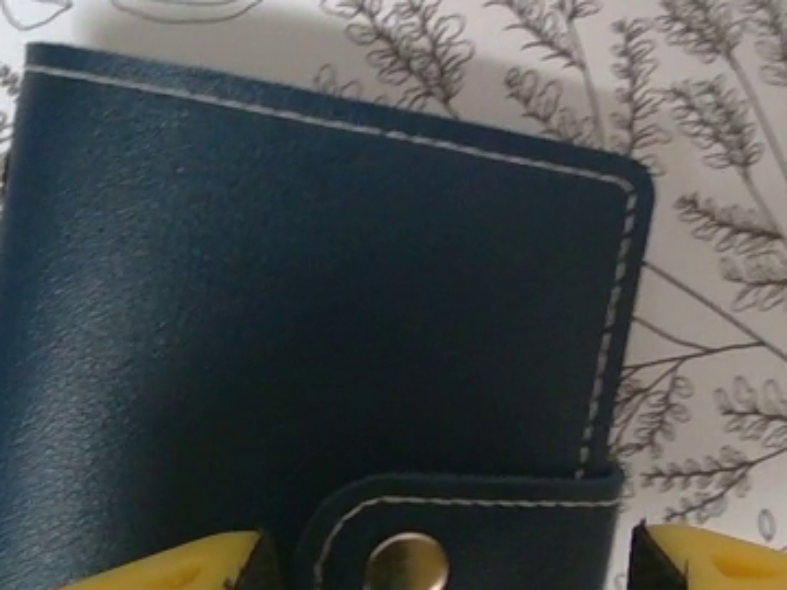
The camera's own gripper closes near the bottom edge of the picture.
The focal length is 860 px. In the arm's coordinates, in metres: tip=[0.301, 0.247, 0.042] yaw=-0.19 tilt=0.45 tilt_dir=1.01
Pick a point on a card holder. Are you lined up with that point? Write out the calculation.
Card holder: at (321, 321)
Spot straight below the gripper: (446, 545)
Error right in the image: about -0.014 m
Error up in the image: about 0.027 m
Image right, in the arm's axes = (cos(yaw), sin(yaw)) = (cos(-0.19), sin(-0.19)) = (0.982, -0.189)
Image up, in the arm's axes = (-sin(yaw), cos(yaw)) = (0.189, 0.982)
Move = error right * image right + error up * image up = -0.014 * (0.982, -0.189) + 0.027 * (0.189, 0.982) = (-0.009, 0.029) m
Target = tip + move = (0.301, 0.247) + (-0.009, 0.029) = (0.292, 0.276) m
Length of the move = sqrt((-0.009)^2 + 0.029^2) = 0.030 m
Lined up (within 0.02 m)? 0.030 >= 0.02, so no
